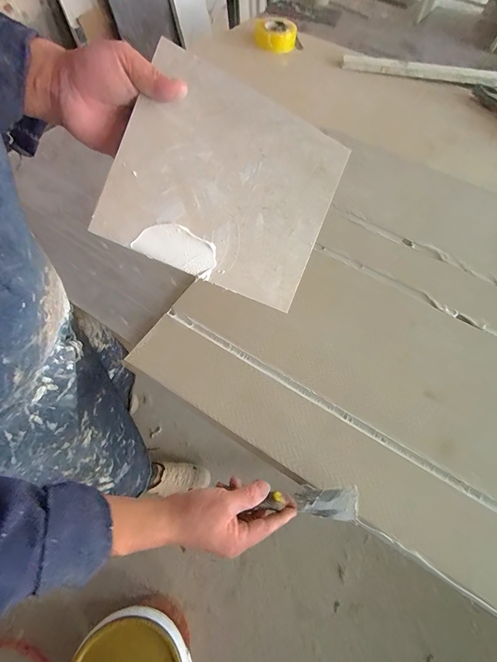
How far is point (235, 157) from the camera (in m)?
0.325
